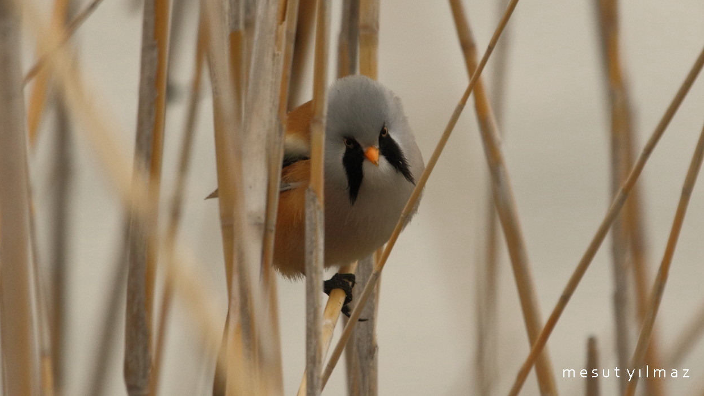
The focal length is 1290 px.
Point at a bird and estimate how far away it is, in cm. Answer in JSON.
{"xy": [348, 178], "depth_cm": 38.9}
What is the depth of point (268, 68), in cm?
28.6
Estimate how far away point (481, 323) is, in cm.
35.0
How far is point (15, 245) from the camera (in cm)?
25.2
